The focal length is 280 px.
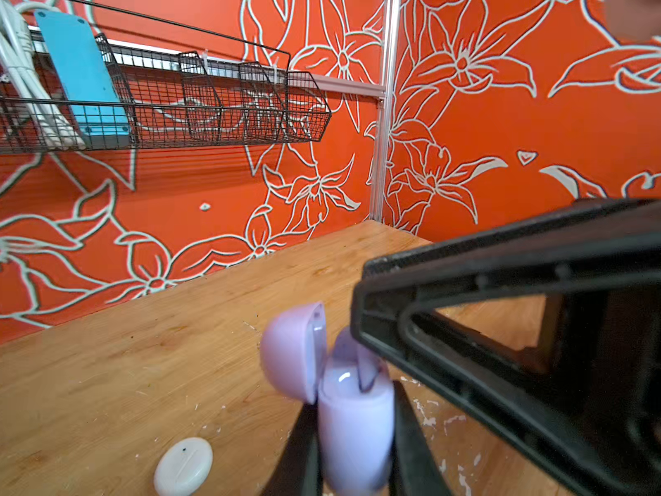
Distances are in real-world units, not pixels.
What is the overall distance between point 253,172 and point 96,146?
1.091 feet

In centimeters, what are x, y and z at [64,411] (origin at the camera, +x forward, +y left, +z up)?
(36.6, 31.5, -18.2)

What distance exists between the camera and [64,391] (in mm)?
392

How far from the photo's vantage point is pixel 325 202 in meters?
0.865

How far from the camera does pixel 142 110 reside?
0.506 metres

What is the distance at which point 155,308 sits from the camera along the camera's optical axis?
0.539 m

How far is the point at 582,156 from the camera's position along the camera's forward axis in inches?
22.15

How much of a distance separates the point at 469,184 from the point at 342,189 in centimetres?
38.2

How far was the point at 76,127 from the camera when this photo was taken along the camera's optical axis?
0.354 m

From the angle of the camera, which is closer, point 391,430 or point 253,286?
point 391,430

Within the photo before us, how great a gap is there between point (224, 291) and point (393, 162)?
25.94 inches

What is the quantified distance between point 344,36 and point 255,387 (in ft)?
2.583

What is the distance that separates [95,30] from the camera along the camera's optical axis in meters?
0.436

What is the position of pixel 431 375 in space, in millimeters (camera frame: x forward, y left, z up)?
(68, -25, -29)

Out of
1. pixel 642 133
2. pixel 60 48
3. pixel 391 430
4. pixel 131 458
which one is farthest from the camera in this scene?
pixel 642 133

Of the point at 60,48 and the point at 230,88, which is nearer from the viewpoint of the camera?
the point at 60,48

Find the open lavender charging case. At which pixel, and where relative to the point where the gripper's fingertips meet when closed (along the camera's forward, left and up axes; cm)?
(357, 451), offset (-2.8, 0.0, 0.3)

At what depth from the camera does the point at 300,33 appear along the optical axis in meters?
0.640
